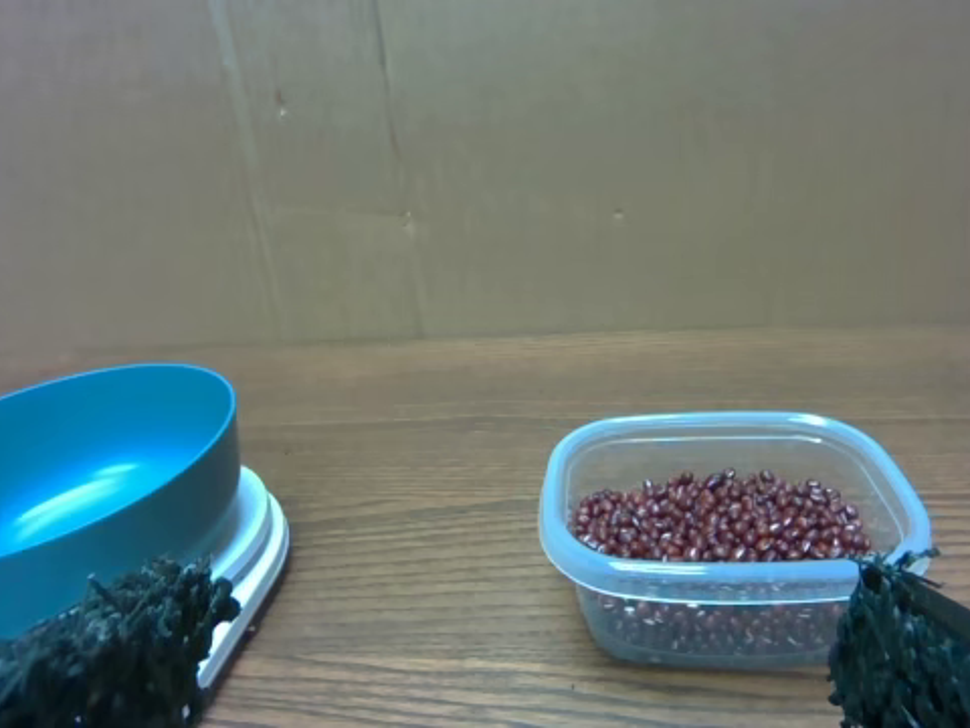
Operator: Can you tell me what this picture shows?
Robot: A clear plastic container of small dark red beans and a blue bowl on a white base sit on a brown wood-grain surface, with dark, rough-textured gripper fingertips at the lower corners and a plain tan backdrop behind.
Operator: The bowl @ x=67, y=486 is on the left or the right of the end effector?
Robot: left
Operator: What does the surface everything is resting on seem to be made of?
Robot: It seems to be made of wood, with a visible brown grain.
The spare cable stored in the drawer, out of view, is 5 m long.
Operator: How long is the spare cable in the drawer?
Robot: The spare cable in the drawer is 5 m long.
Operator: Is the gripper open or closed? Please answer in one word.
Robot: Open
